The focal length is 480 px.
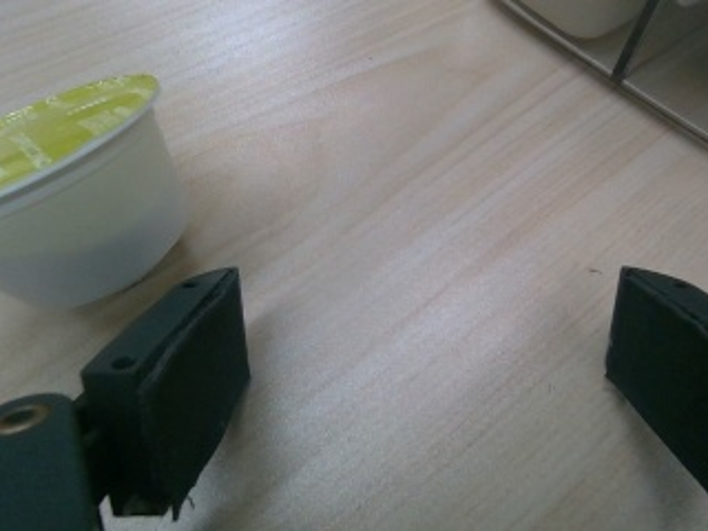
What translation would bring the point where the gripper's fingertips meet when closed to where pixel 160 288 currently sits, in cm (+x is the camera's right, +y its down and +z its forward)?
(-6.1, -0.2, 0.2)

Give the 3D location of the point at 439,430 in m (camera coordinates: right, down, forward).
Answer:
(0.017, 0.033, 0.096)

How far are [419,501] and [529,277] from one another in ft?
0.181

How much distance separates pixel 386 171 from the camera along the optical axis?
12.8 cm

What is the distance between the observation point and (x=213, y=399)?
7.9 centimetres

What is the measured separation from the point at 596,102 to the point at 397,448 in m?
0.113

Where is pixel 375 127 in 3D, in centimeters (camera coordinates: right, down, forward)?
(0.6, -3.9, 13.6)

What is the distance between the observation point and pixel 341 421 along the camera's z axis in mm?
98

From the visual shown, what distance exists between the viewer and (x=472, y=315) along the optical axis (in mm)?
107

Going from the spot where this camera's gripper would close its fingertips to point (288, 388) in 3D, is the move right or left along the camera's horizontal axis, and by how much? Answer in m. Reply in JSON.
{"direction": "left", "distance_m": 0.030}

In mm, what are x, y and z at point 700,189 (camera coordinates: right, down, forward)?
(91, -20, 121)

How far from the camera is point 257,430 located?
0.321 feet

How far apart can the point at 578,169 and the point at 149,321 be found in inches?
4.34

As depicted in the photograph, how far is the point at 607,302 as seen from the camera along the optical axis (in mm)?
107

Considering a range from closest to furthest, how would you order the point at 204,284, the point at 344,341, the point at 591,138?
the point at 204,284, the point at 344,341, the point at 591,138

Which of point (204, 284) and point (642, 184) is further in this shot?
point (642, 184)

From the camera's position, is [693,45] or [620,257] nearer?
[620,257]

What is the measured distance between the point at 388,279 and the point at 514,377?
35mm

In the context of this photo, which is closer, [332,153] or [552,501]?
[552,501]

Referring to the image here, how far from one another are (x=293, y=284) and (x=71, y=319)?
0.050m

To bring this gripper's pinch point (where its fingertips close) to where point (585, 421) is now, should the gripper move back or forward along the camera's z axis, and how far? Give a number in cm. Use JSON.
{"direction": "back", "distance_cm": 1.8}

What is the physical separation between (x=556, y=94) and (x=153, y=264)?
0.120m

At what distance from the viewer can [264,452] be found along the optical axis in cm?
9.6

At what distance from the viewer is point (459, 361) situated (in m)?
0.102

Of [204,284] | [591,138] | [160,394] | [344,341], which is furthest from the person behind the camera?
[591,138]

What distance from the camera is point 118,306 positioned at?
0.370 ft

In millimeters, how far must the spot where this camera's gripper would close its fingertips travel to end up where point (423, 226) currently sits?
18
